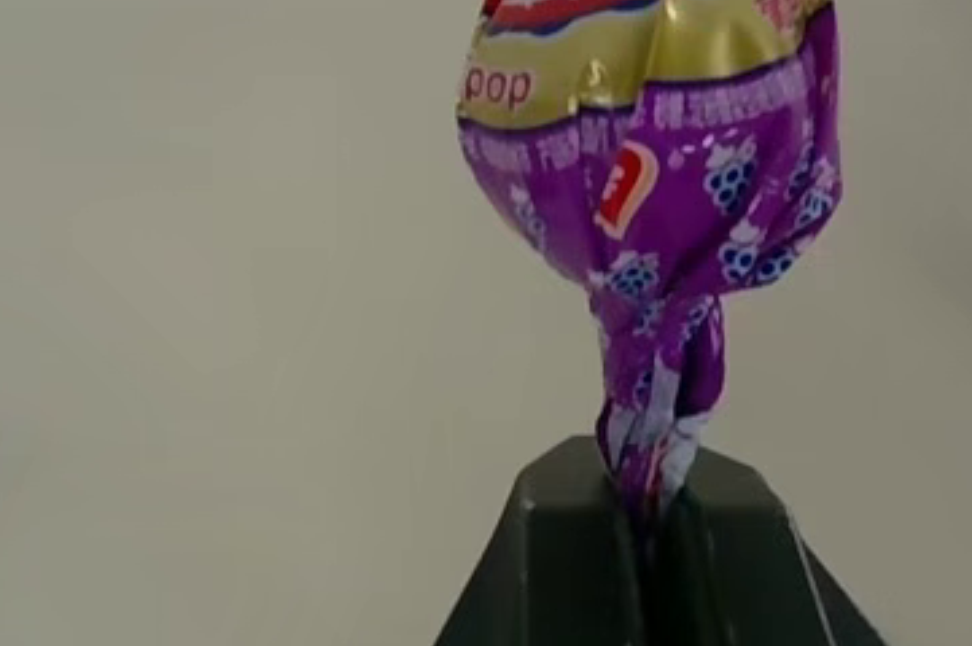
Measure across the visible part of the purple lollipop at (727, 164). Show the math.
Physical size ≈ 2.5 cm
Endpoints: (540, 251), (838, 113)
Apparent size = sqrt((838 - 540)^2 + (251 - 113)^2) = 328 px
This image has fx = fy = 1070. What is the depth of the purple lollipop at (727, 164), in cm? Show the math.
Depth = focal length * physical size / apparent size = 1070 * 2.5 / 328 = 8.2 cm
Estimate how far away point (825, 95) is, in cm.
7.9
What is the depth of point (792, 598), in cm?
7.0
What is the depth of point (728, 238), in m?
0.077
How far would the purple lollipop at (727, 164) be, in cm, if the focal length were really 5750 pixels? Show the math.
Depth = focal length * physical size / apparent size = 5750 * 2.5 / 328 = 43.8 cm
